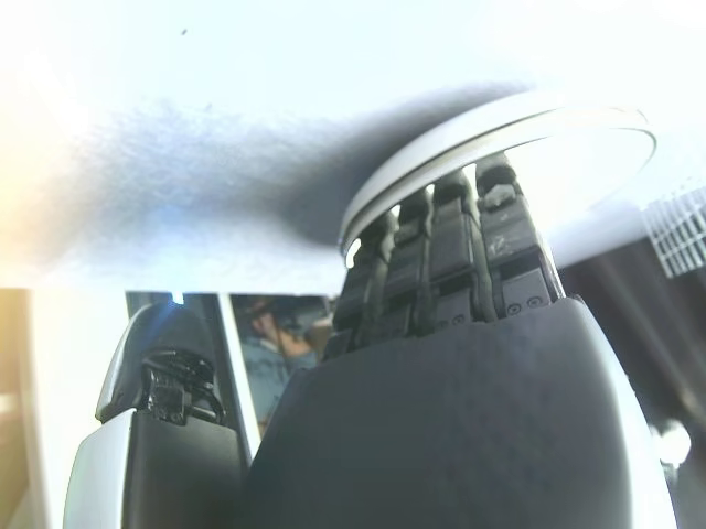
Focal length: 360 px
1. What is the distance between the camera and point 122,84 (centimeters)?
approx. 11.2 centimeters
2. distance camera point 276,51
Measure in centimeters.
approx. 11.8 centimeters
3. How far does point 72,57 lie from the point of view of this shot (centimeters)?
approx. 9.9 centimeters
4. Compute the depth of point 291,68 in camera coordinates. Measure in centimeters.
approx. 12.6 centimeters
5. How far from the camera would you say point 93,86 is (centimeters)?
approx. 10.9 centimeters
6. At what distance from the camera does point 146,31 appear (centimeters)?
approx. 9.9 centimeters
7. what is distance between point 72,57 and point 146,31
Measure in centimeters.
approx. 2.2 centimeters
8. Along the viewing direction, how far away is point 132,85 (centimeters)?
approx. 11.3 centimeters
